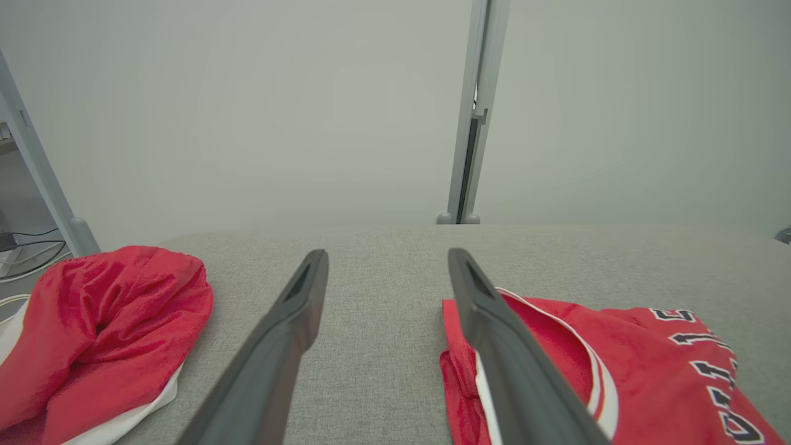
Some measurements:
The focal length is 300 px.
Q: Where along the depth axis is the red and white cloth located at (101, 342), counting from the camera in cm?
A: 20.7 centimeters.
